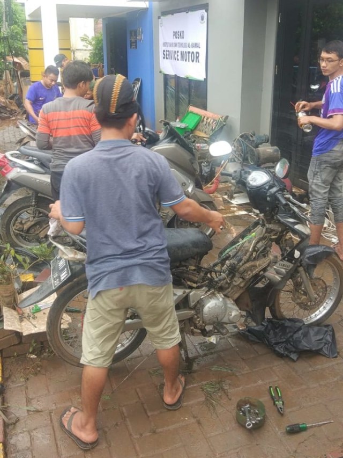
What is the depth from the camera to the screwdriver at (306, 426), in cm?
265.2
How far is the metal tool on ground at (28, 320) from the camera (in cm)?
342.4
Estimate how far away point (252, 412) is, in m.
2.740
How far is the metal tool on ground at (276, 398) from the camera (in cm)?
288.1
